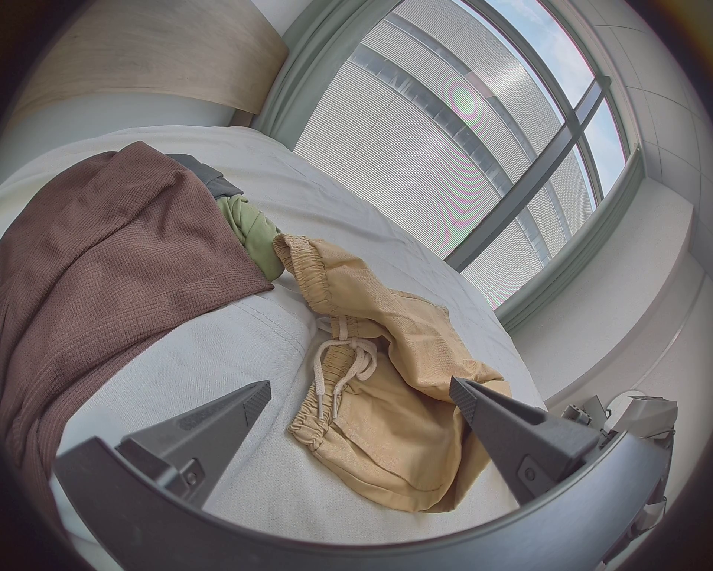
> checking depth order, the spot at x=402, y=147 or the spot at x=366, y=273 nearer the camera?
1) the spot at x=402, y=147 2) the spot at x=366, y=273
2)
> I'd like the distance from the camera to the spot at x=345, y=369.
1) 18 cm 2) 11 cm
1)
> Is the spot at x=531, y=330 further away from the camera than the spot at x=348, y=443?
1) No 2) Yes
2)
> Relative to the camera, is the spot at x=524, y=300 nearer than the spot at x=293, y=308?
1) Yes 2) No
2)
